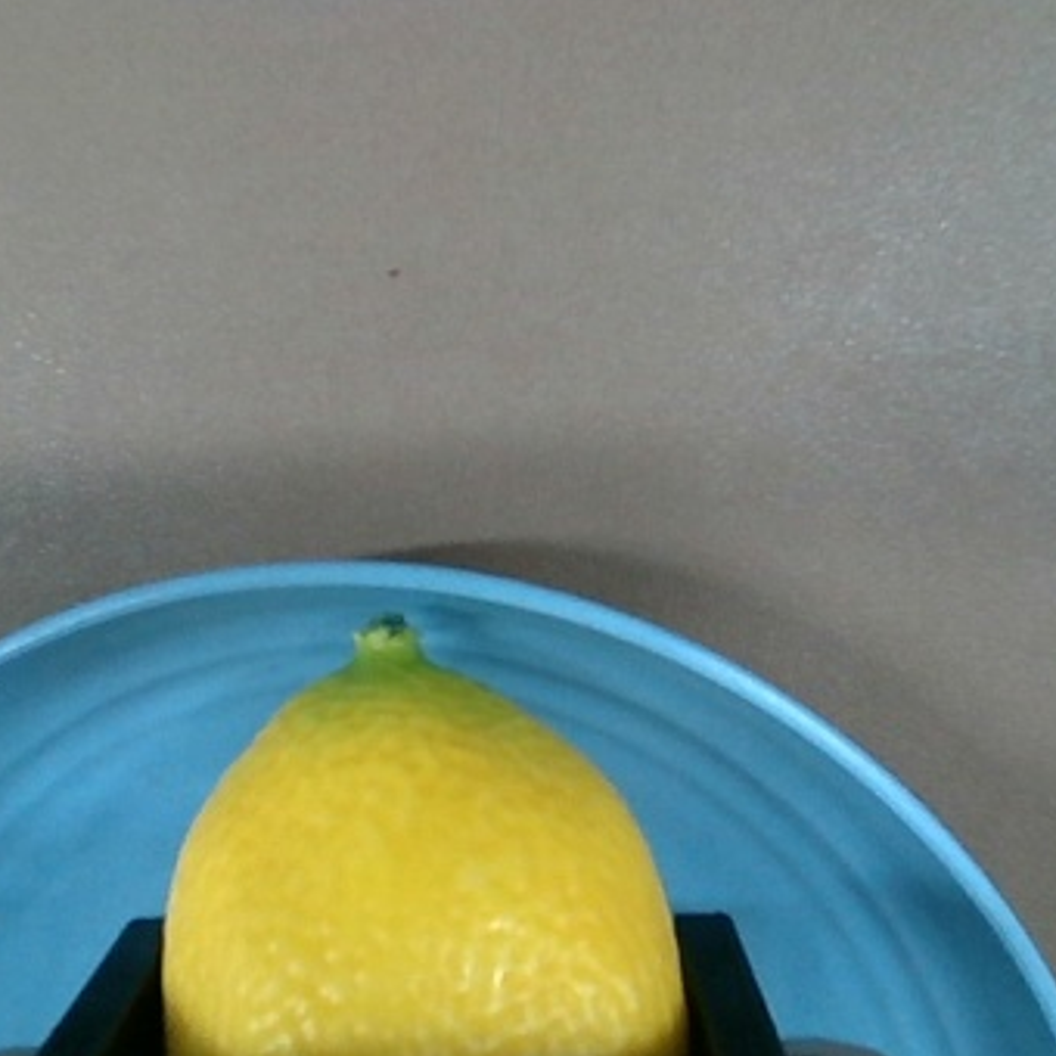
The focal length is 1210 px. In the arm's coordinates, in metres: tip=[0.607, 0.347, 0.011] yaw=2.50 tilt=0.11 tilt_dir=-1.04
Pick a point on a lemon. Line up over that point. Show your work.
Lemon: at (420, 970)
Where the gripper would land: (431, 958)
Offset right in the picture ≈ 0.006 m
Offset up in the picture ≈ 0.020 m
Picture right, in the arm's axes = (cos(yaw), sin(yaw)) = (cos(2.50), sin(2.50)) = (-0.801, 0.598)
Picture up, in the arm's axes = (-sin(yaw), cos(yaw)) = (-0.598, -0.801)
Move = offset right × picture right + offset up × picture up = 0.006 × (-0.801, 0.598) + 0.020 × (-0.598, -0.801) = (-0.017, -0.012) m
Target = tip + move = (0.607, 0.347) + (-0.017, -0.012) = (0.590, 0.335) m
Length of the move = √((-0.017)² + (-0.012)²) = 0.021 m
Lined up before moving (within 0.02 m)? 0.021 ≥ 0.02, so no
